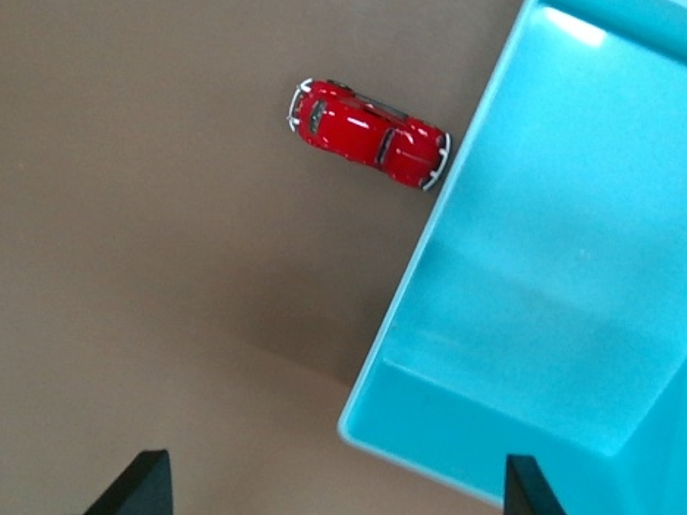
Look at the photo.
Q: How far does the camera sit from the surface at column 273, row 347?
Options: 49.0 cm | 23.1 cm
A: 49.0 cm
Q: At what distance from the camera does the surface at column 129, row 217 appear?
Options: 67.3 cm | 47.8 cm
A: 47.8 cm
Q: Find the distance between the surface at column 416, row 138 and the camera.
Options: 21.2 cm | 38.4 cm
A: 38.4 cm
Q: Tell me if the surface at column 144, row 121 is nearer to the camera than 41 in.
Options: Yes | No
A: Yes
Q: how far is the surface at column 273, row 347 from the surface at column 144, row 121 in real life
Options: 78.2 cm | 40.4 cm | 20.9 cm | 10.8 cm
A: 20.9 cm
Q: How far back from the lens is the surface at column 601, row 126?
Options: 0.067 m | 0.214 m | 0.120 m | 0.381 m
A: 0.381 m
